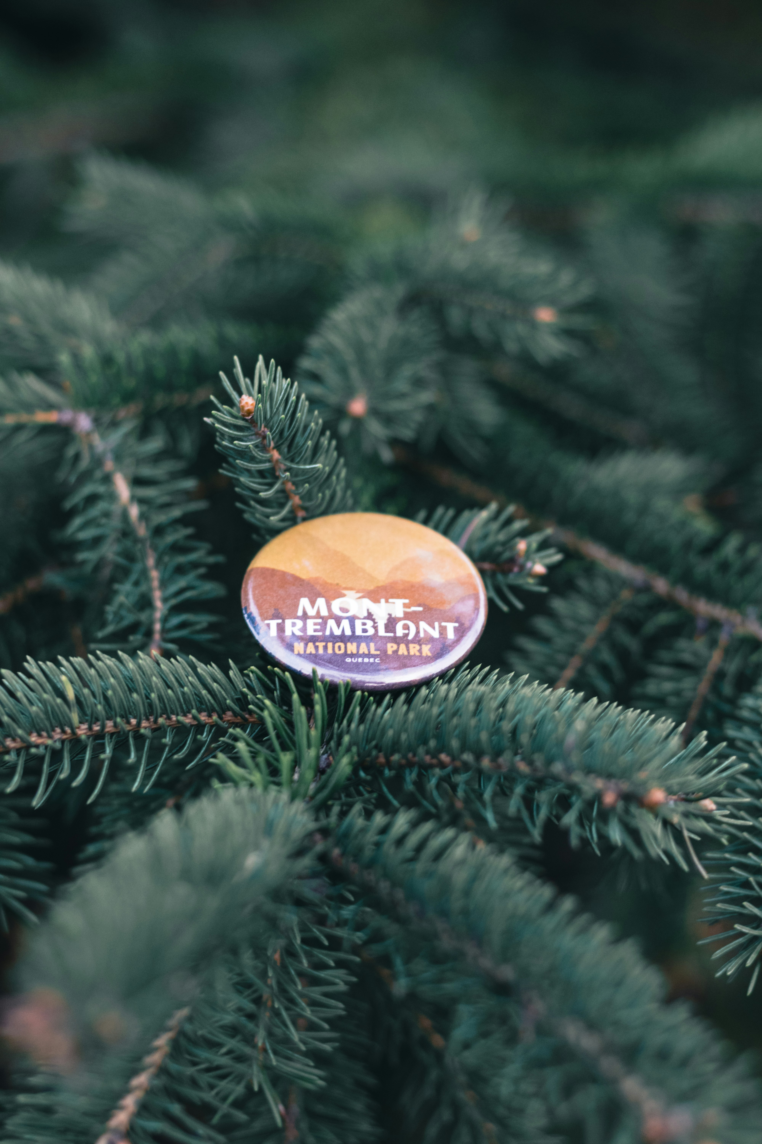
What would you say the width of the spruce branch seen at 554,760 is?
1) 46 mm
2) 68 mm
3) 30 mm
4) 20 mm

3

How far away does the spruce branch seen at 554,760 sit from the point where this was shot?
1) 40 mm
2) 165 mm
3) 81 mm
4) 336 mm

2

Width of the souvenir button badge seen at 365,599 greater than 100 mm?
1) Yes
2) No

2

